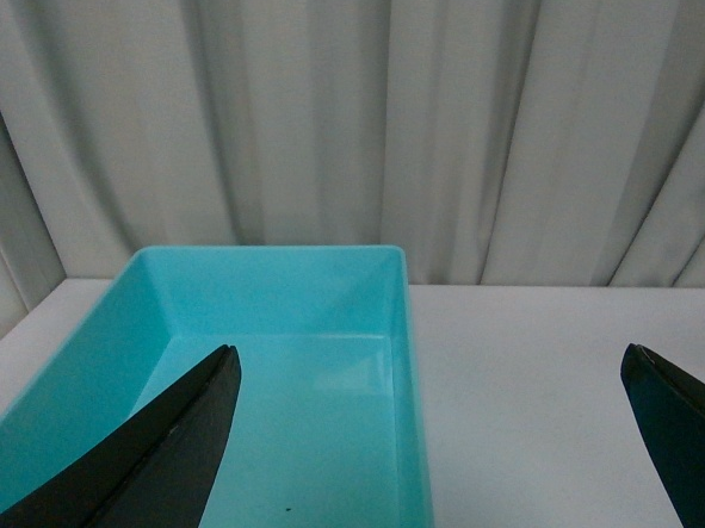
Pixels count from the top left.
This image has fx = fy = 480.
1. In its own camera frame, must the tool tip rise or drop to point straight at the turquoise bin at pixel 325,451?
Down
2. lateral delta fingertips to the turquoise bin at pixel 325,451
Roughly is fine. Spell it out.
Five centimetres left
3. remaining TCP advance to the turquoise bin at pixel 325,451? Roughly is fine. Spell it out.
Sixteen centimetres
